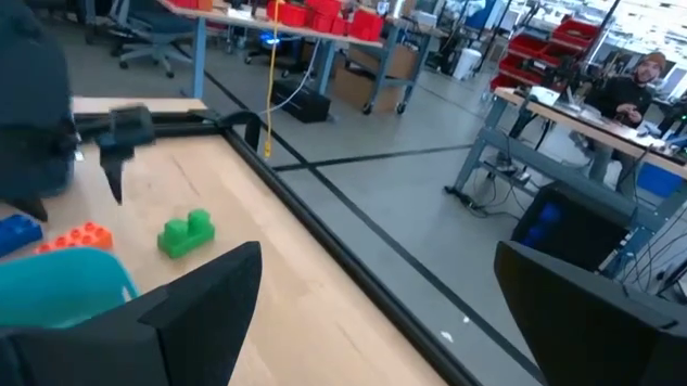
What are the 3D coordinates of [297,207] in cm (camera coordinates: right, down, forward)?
(-7.1, 2.3, 55.4)

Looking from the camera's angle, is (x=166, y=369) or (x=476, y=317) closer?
(x=166, y=369)

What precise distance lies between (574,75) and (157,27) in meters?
3.490

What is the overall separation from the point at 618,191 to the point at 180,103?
2.323 m

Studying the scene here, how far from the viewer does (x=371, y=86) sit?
3.756 metres

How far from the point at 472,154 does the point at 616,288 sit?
9.093 feet

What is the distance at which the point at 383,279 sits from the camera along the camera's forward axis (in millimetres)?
1711

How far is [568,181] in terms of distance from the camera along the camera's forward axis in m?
2.077

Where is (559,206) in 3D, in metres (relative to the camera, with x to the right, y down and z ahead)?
(1.233, 0.077, 1.994)

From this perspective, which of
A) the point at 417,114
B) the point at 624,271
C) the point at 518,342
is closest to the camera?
the point at 518,342

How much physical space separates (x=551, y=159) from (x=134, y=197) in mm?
2317

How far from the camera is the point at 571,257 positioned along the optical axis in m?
2.009

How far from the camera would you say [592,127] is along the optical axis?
6.296 feet

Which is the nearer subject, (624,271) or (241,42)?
(624,271)

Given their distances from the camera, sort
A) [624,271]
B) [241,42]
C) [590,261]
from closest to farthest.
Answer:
[590,261] → [624,271] → [241,42]

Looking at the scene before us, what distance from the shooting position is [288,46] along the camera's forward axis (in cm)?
462.6

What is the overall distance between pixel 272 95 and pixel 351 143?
100.1 cm

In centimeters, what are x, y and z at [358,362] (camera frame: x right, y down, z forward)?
(1.6, 18.1, 37.3)

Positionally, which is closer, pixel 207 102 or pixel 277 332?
pixel 277 332

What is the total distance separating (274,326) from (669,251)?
286.0cm

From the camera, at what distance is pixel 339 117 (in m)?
3.530

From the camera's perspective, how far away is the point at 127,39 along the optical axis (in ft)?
11.375

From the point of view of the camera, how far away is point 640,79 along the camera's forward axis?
271.9cm
